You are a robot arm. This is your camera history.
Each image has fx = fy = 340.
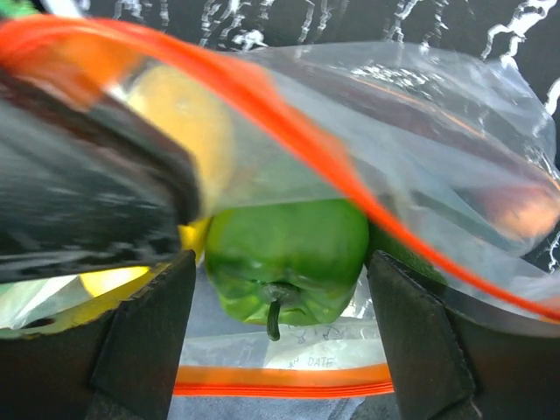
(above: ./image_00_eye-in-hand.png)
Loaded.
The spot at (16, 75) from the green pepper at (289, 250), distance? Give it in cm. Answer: approximately 10.9 cm
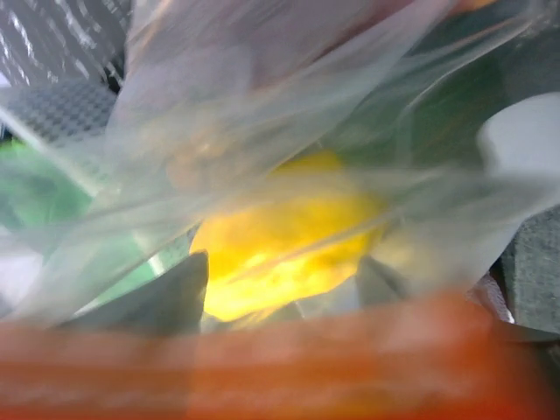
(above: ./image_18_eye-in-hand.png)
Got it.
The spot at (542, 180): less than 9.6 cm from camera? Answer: no
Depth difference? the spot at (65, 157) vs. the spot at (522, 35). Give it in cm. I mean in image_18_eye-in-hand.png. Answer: approximately 12.1 cm
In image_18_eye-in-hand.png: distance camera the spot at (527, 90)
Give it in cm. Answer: approximately 12.8 cm
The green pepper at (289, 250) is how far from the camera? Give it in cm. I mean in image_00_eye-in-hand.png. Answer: approximately 14.0 cm
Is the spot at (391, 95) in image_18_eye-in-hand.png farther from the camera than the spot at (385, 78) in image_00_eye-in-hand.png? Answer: no
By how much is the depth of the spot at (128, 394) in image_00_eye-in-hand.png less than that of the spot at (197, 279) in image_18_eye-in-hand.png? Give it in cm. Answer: 4.3 cm
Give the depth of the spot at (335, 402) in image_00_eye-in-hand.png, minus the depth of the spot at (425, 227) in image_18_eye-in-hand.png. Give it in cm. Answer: 7.7 cm
